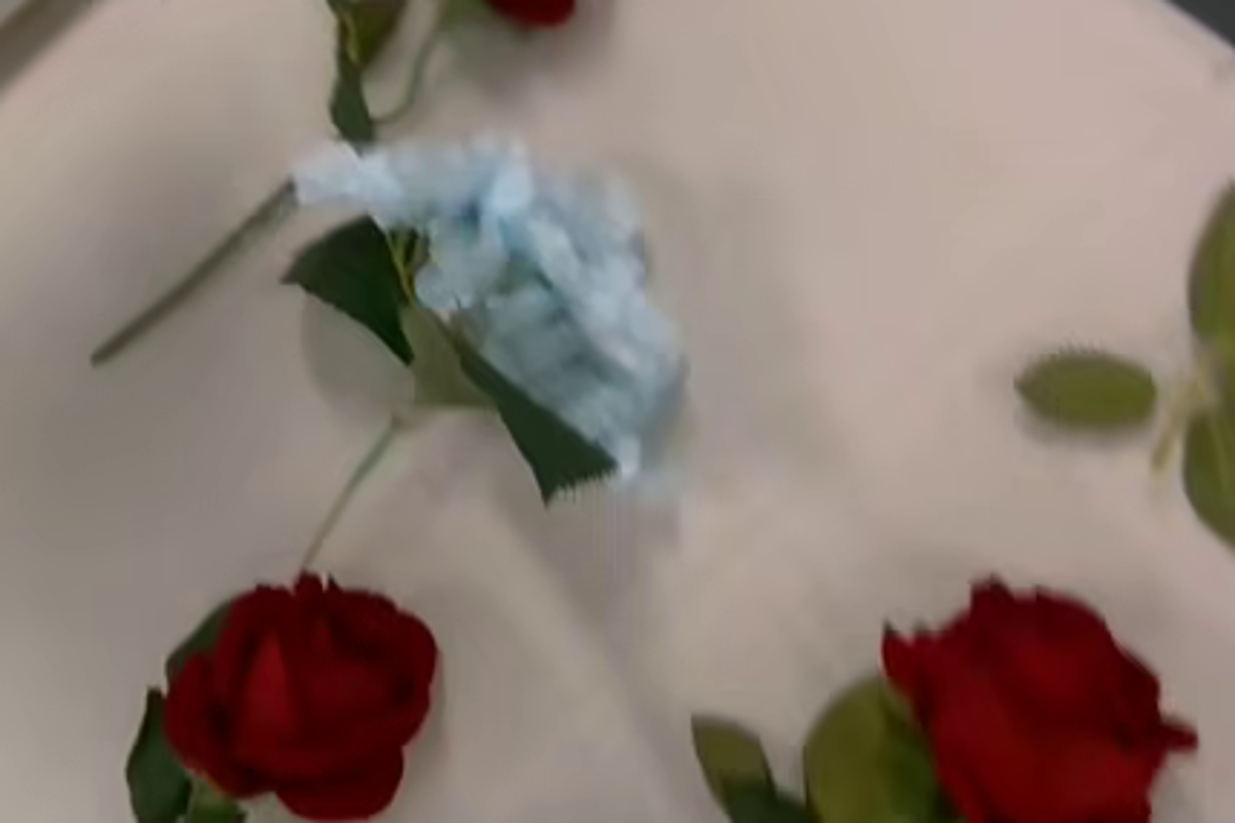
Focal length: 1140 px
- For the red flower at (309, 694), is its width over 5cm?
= yes
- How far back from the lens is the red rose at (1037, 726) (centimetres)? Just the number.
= 31.5
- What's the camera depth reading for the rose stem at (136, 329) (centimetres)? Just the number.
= 53.0
